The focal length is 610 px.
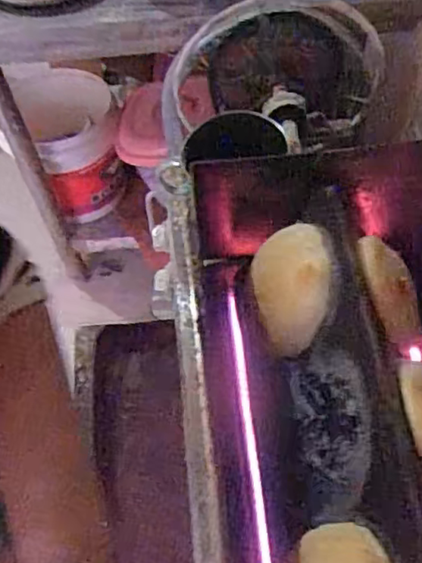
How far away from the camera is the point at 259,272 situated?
2.057 feet

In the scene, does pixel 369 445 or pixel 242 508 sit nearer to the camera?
pixel 369 445

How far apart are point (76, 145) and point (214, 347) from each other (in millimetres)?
714

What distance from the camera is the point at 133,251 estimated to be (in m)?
1.477

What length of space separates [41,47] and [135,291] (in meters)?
0.756

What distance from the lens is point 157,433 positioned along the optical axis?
2.740 ft

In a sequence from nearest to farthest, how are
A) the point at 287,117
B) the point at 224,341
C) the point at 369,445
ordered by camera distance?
the point at 369,445 < the point at 224,341 < the point at 287,117

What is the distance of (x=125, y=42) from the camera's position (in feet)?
2.988

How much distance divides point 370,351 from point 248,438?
208mm

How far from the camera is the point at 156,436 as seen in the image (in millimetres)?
834

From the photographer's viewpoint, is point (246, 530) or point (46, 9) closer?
point (246, 530)

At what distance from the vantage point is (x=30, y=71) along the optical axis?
4.571 feet

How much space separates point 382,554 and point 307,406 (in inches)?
6.05

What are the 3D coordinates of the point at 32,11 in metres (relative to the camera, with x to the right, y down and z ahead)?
(-0.264, -0.398, 0.892)

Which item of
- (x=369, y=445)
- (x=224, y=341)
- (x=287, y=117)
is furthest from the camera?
(x=287, y=117)

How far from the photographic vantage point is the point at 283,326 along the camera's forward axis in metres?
0.610

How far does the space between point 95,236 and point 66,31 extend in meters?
0.610

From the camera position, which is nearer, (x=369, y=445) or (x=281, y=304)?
(x=369, y=445)

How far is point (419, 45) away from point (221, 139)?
0.363 metres

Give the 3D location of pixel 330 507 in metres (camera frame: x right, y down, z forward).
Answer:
(0.104, 0.195, 0.527)

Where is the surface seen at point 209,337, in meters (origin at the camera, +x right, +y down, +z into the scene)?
(-0.002, 0.069, 0.747)

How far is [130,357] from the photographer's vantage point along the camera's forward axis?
87.4 centimetres

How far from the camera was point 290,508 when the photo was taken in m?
0.568
